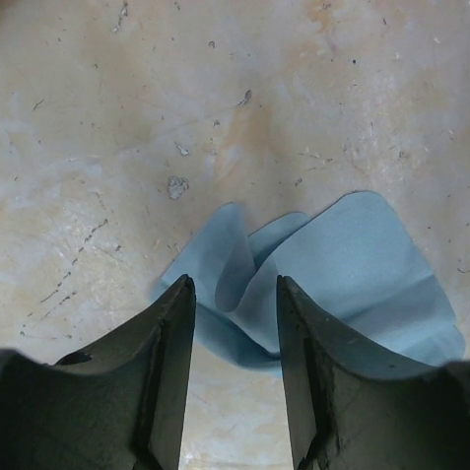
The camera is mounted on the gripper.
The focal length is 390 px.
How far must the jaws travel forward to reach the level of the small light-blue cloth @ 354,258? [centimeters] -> 1.5 centimeters.
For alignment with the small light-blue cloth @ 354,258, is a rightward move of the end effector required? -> Yes
